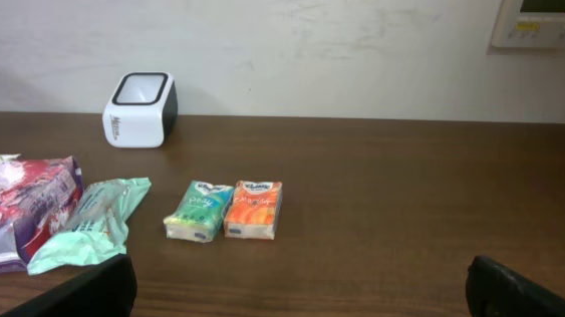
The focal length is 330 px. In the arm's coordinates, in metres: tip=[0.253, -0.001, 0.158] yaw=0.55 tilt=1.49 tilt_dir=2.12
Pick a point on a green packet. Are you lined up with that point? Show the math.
Green packet: pixel (195, 222)
Going straight down, the gripper lands: below the picture
Gap right in the picture ~ -0.101 m
Gap up in the picture ~ 0.182 m
Picture right, in the arm's axes = (cos(yaw), sin(yaw)) = (cos(0.55), sin(0.55)) = (0.853, 0.523)
Picture up, in the arm's axes = (-sin(yaw), cos(yaw)) = (-0.523, 0.853)
Move = gap right * picture right + gap up * picture up = -0.101 * (0.853, 0.523) + 0.182 * (-0.523, 0.853) = (-0.181, 0.102) m
Target = tip + move = (0.253, -0.001) + (-0.181, 0.102) = (0.072, 0.101) m
Distance to move = sqrt((-0.181)**2 + 0.102**2) = 0.208 m
Lined up (within 0.02 m)? 0.208 >= 0.02, so no
